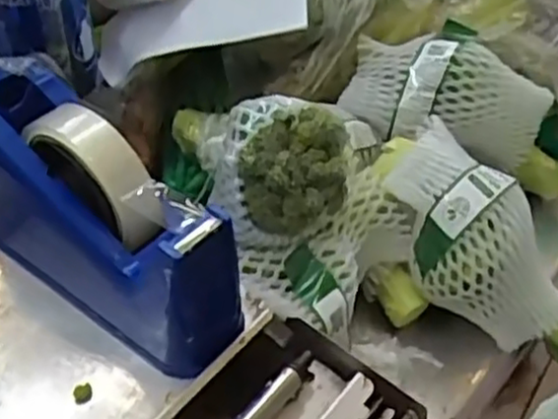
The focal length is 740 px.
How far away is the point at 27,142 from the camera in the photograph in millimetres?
437

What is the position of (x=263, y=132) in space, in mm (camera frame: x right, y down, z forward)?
(-10, -50, 480)

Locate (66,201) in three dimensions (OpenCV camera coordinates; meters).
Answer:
(-0.122, -0.005, 0.427)

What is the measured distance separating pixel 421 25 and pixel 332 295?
0.299m

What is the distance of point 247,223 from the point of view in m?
0.497

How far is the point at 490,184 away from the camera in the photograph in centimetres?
53.5

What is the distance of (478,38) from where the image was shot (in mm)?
639

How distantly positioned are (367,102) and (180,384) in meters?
0.299

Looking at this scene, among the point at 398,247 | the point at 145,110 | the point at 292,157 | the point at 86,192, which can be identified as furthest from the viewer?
the point at 145,110

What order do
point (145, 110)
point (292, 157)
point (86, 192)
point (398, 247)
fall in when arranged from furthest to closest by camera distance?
point (145, 110) → point (398, 247) → point (292, 157) → point (86, 192)

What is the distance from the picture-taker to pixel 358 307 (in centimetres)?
60.4

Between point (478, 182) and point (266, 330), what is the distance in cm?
19.4

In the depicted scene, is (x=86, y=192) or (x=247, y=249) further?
(x=247, y=249)

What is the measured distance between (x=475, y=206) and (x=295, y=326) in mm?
161

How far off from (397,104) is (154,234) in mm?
274

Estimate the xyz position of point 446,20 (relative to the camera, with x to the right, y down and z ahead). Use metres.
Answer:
(0.150, -0.170, 0.668)

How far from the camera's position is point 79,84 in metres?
0.588

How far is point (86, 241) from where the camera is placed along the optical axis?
0.423 meters

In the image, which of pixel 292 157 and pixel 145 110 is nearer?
pixel 292 157

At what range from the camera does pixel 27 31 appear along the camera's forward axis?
53.8cm

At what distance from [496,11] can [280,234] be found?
329 mm

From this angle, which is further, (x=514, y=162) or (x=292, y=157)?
(x=514, y=162)

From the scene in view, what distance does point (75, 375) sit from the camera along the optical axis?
435 mm
